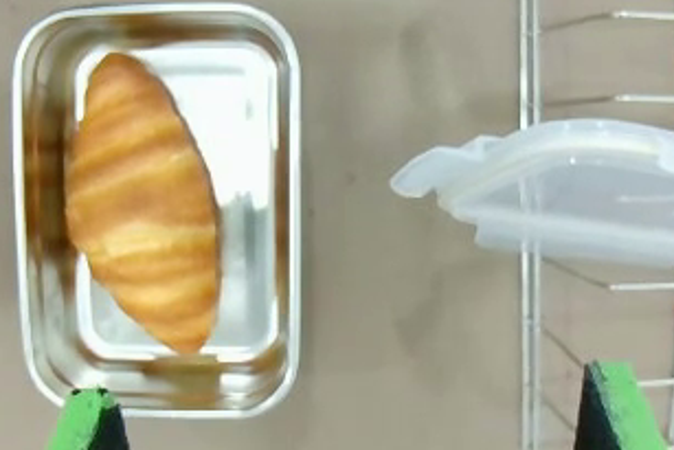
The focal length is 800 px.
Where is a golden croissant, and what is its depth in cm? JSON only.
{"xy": [141, 200], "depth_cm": 34.9}
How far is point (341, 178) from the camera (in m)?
0.399
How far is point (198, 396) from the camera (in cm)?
37.9
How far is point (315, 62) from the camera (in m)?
0.391
